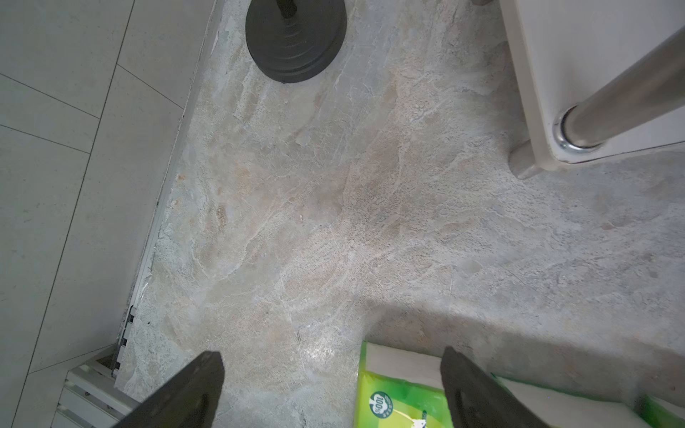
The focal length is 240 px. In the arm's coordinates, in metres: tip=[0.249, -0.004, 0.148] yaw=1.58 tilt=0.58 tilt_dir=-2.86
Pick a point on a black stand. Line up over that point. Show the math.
Black stand: at (293, 34)
Spot straight below the gripper: (359, 291)
Gap right in the image: about -0.062 m
Gap up in the image: about 0.244 m
Image right, in the arm's axes = (cos(yaw), sin(yaw)) = (cos(1.58), sin(1.58)) = (-0.009, 1.000)
Image up, in the arm's axes = (-sin(yaw), cos(yaw)) = (-1.000, -0.009)
Move = gap right * image right + gap up * image up = -0.062 * (-0.009, 1.000) + 0.244 * (-1.000, -0.009) = (-0.243, -0.064) m
New position = tip + move = (0.249, -0.004) + (-0.243, -0.064) = (0.006, -0.068) m
Distance to move = sqrt((-0.243)^2 + (-0.064)^2) = 0.251 m
Lined up before moving (within 0.02 m)? 0.251 >= 0.02, so no
